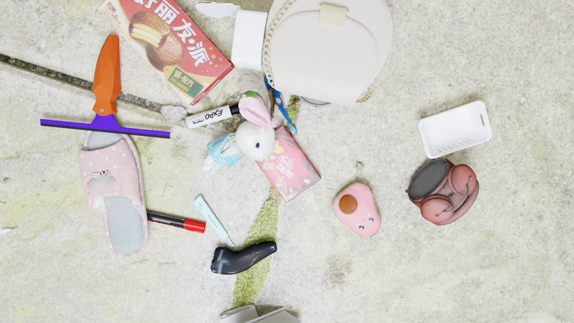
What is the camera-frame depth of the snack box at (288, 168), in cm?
82.6
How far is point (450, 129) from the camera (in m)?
0.778
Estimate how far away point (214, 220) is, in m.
0.843
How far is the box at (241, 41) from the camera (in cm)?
74.3
